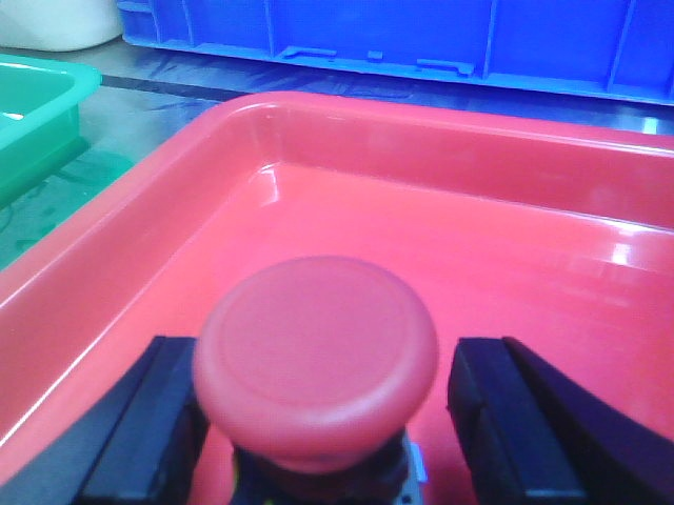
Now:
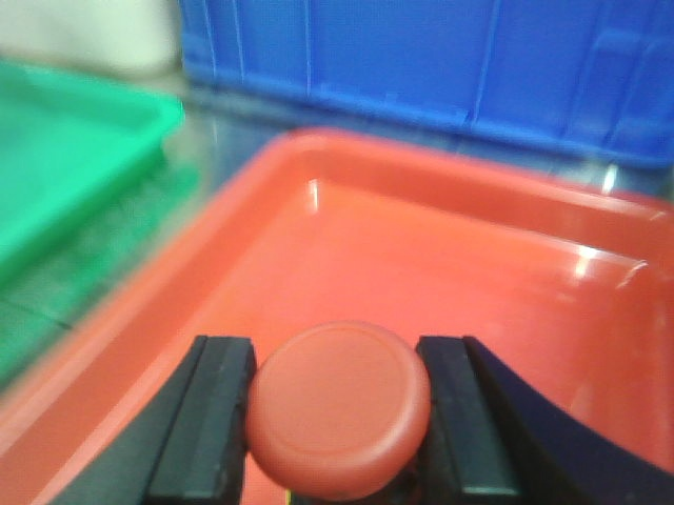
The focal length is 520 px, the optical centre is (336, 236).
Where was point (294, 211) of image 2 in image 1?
[239, 200]
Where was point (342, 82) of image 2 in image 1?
[313, 41]
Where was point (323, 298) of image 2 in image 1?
hidden
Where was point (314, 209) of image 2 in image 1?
[269, 199]
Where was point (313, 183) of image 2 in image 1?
[269, 163]
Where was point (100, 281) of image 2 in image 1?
out of view
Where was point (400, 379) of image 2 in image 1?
moved
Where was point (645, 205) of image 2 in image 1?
out of view
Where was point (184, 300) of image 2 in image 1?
[45, 334]
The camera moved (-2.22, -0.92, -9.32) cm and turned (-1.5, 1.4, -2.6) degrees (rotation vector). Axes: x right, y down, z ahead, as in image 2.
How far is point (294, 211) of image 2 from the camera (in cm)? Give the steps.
Match in image 1: (239, 200)
Lens distortion: small
Without the rotation = (239, 200) rotated by (1.5, -1.4, 2.6) degrees = (228, 181)
Disparity in x = 228 - 294 = -66 px
Pixels from centre = 228 - 336 = -108 px
Depth = (focal length * move right - pixels from centre * move ahead) / disparity = (520 * (-2.22) - (-108) * (-9.32)) / (-66) = (-1154.4 - 1006.56) / (-66) = -2160.96 / (-66) = 32.7 cm
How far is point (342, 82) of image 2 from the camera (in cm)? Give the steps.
Match in image 1: (313, 41)
Lens distortion: small
Without the rotation = (313, 41) rotated by (1.5, -1.4, 2.6) degrees = (309, 24)
Disparity in y = 24 - 82 = -58 px
Pixels from centre = 24 - 236 = -212 px
Depth = (focal length * move down - pixels from centre * move ahead) / disparity = (520 * (-0.92) - (-212) * (-9.32)) / (-58) = (-478.4 - 1975.84) / (-58) = -2454.24 / (-58) = 42.3 cm
